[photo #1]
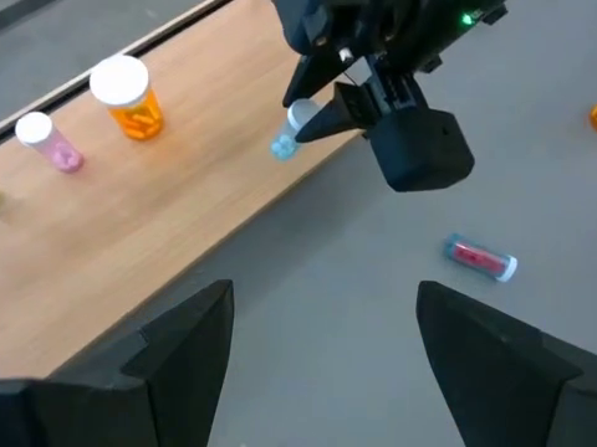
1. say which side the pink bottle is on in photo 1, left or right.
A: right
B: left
B
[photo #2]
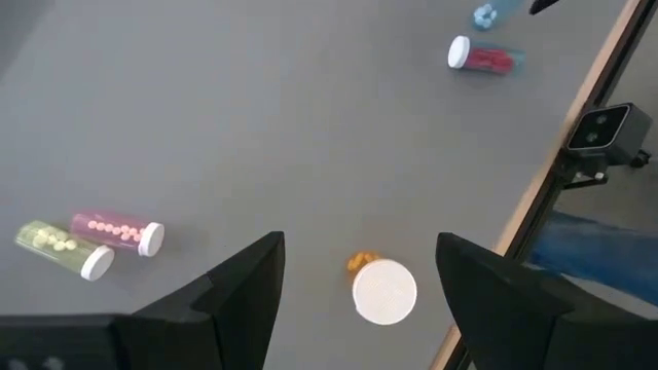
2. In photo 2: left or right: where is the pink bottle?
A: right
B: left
B
